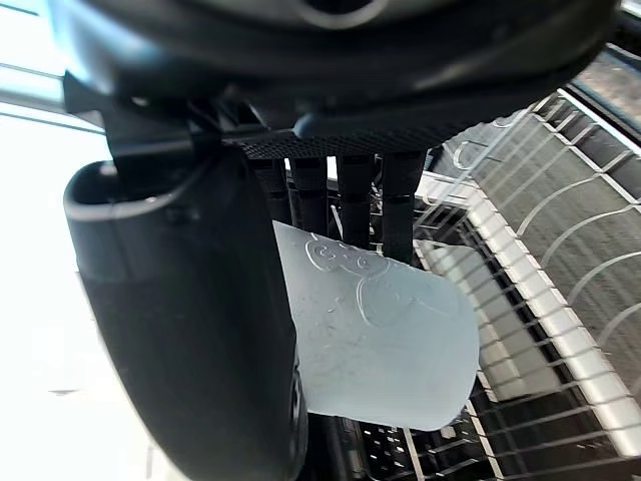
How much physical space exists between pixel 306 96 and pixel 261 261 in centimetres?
2.9

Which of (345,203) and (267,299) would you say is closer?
(267,299)

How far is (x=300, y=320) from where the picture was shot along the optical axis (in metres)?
0.091

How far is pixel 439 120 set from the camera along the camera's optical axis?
55mm

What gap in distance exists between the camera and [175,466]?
58 mm

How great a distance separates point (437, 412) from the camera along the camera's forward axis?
0.104m

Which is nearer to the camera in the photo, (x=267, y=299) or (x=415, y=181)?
(x=267, y=299)

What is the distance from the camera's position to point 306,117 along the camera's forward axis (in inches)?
2.02

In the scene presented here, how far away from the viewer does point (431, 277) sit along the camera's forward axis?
0.395 ft

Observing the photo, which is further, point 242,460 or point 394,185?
point 394,185

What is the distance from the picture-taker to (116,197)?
0.150 ft

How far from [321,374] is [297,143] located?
6.6 cm

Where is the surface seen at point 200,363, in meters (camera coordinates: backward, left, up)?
(-0.050, 0.021, -0.020)

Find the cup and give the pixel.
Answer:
[392, 341]

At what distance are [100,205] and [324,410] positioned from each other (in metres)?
0.084

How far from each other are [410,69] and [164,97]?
36 mm

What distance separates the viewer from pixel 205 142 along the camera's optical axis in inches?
1.90

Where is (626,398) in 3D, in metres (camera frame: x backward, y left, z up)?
(-0.244, -0.247, -0.127)
